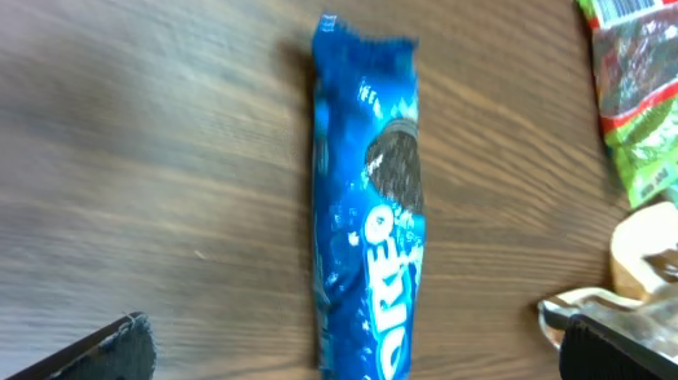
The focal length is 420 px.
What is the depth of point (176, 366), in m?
0.184
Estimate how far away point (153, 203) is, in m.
0.169
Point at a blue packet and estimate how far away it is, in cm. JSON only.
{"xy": [369, 221], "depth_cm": 18.3}
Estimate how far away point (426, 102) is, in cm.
23.3
